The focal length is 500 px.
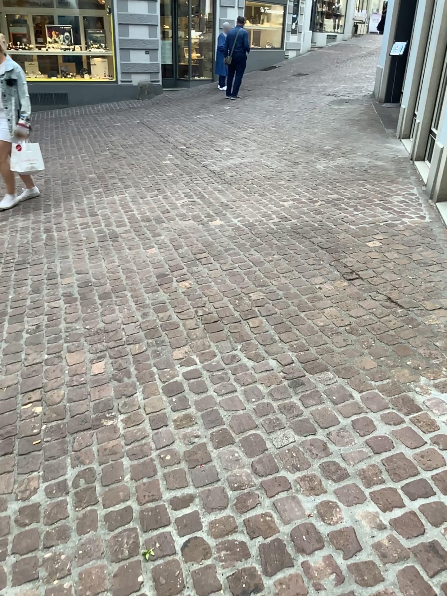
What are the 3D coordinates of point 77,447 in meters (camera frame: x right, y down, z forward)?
(-0.59, 0.63, 2.02)

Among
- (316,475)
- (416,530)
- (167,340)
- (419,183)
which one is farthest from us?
(419,183)

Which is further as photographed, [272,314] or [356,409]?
[272,314]

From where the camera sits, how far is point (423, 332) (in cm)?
252

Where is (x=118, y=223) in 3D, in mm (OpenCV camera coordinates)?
(-933, -611, 4473)

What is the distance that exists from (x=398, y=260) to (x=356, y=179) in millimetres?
1917

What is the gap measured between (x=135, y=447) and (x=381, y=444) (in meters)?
0.95

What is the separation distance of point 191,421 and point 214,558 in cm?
63

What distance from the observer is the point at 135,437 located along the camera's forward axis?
2025mm

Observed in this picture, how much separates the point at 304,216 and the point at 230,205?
77 centimetres

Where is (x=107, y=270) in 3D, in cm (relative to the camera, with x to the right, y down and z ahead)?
(-83, -15, 359)

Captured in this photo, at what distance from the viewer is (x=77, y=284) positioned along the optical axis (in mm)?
3426

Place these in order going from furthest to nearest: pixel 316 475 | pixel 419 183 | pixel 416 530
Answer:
1. pixel 419 183
2. pixel 316 475
3. pixel 416 530

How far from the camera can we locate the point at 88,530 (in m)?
1.66

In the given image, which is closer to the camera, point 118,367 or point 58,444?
point 58,444

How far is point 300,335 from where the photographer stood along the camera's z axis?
259cm

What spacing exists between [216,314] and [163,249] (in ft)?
3.80

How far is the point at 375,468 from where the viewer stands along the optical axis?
1.77m

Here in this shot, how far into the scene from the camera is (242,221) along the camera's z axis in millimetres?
4207

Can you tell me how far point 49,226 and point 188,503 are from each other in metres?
3.53

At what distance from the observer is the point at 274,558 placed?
151 cm

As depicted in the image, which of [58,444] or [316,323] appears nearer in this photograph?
[58,444]

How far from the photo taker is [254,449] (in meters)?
1.90
